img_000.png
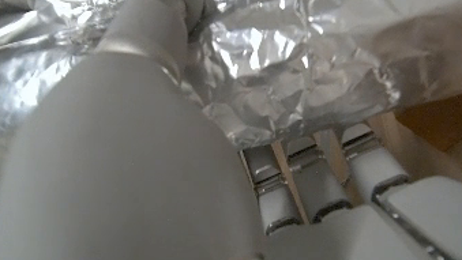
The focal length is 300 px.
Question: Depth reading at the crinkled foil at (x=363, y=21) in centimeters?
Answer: 9.1 cm

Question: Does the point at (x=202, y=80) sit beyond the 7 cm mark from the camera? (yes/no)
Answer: Yes

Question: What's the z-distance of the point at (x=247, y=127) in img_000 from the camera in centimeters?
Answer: 10.1 cm

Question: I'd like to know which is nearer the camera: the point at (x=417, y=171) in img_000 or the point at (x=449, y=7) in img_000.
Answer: The point at (x=449, y=7) in img_000

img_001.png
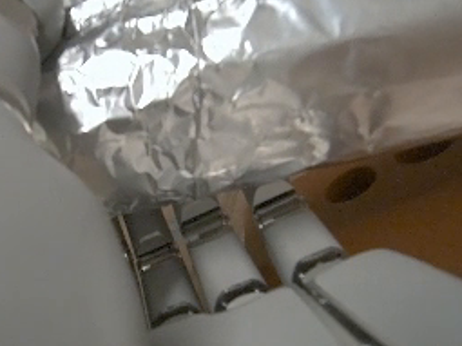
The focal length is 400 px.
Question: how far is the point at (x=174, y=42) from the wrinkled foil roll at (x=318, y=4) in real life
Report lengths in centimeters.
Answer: 3.2 cm

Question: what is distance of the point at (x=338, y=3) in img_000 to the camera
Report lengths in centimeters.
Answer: 9.4 cm

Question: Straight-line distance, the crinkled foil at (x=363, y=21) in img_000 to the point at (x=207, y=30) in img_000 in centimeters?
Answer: 4.9 cm

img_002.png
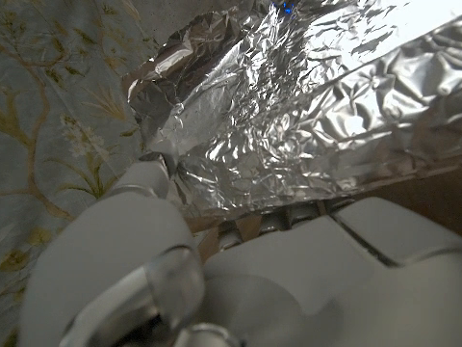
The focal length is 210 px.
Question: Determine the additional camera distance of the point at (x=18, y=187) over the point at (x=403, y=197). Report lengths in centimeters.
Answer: 8.3 cm

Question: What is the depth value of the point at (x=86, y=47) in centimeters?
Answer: 54.3 cm

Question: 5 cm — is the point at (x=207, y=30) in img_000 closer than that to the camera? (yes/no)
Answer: No

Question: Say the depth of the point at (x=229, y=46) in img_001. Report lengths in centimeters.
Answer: 9.9 cm

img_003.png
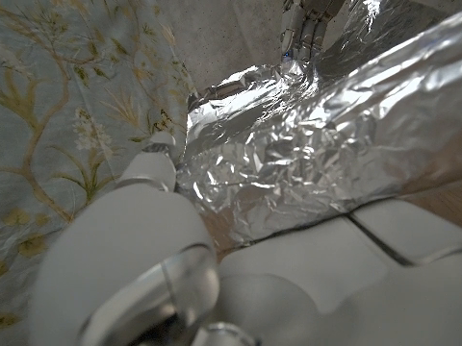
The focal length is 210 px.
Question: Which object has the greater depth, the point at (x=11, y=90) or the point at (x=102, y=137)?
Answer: The point at (x=102, y=137)

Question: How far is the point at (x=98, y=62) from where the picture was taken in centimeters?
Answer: 55.1 cm

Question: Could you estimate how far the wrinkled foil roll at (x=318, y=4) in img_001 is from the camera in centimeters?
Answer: 10.2 cm

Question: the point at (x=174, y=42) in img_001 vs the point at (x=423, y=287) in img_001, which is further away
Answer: The point at (x=174, y=42) in img_001

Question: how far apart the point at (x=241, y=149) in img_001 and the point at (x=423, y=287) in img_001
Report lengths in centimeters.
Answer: 4.6 cm

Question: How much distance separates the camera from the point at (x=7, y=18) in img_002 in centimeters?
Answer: 41.9 cm

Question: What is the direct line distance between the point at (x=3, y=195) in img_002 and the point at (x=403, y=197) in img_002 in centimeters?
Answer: 52.8 cm

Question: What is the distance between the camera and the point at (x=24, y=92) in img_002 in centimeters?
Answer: 38.6 cm

